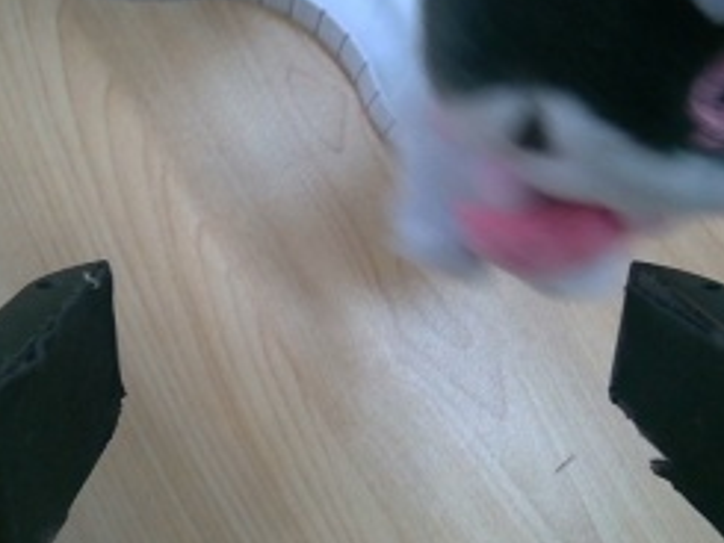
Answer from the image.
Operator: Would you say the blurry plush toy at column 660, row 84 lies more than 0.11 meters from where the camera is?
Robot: No.
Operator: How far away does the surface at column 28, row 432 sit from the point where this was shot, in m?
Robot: Around 0.068 meters.
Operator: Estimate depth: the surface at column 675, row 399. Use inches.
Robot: Around 3.4 inches.
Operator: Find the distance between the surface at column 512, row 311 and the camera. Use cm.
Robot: Around 21.0 centimeters.
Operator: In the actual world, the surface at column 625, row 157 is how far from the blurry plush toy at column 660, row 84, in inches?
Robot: Around 0.5 inches.
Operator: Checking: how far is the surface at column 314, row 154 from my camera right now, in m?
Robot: Around 0.202 meters.
